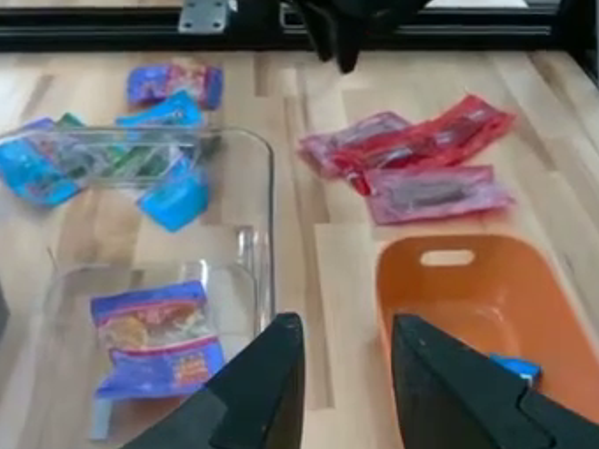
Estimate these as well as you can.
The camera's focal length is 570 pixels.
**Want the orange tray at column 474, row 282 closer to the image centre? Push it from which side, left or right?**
Right.

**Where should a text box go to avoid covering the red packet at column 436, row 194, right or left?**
Left.

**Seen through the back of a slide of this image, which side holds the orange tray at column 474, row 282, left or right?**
Left.

